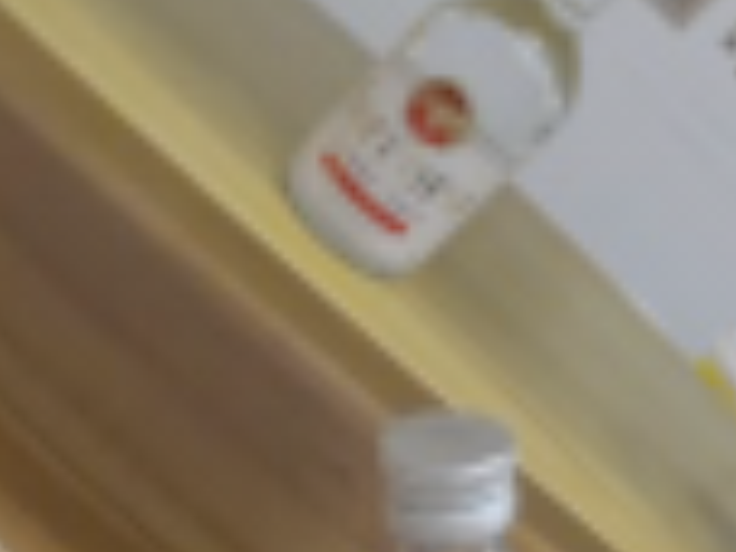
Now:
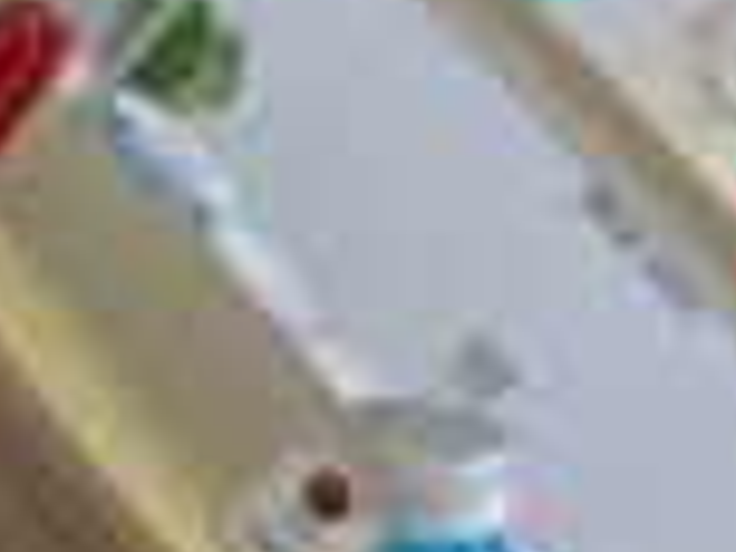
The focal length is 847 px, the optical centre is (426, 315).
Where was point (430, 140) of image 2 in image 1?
out of view
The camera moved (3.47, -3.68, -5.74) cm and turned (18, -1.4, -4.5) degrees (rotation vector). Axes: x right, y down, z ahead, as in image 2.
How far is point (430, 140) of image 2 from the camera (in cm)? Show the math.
Match in image 1: out of view, so can't triangulate
Depth ≈ 206.5 cm
